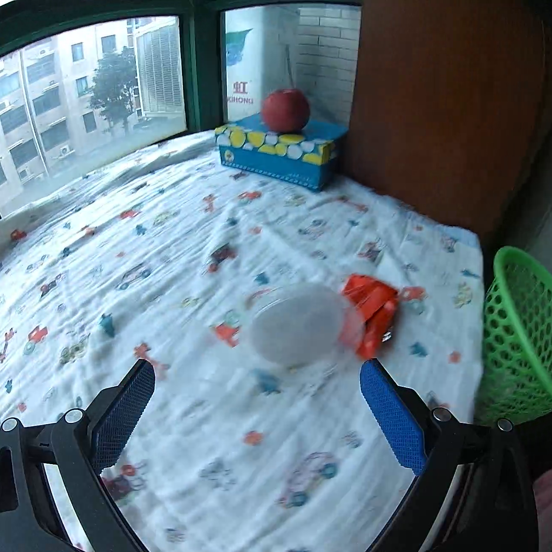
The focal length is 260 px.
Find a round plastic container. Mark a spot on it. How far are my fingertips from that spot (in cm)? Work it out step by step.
Where the fingertips would meet: at (254, 357), depth ≈ 13.1 cm
Round plastic container: at (299, 325), depth ≈ 19.3 cm
Forward = object depth - fingertip depth = 19.3 - 13.1 = 6.2 cm
Right of the fingertips ≈ 3.3 cm
Down from the fingertips ≈ -0.8 cm
Total distance = √(forward² + right² + down²) = √(6.2² + 3.3² + (-0.8)²) = 7.1 cm
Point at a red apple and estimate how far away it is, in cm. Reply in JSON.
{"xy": [285, 112], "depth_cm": 35.3}
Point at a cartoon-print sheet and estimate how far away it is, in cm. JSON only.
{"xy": [153, 257], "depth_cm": 31.5}
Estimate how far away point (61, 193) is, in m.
0.410
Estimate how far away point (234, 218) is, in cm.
36.3
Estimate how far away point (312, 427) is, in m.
0.184
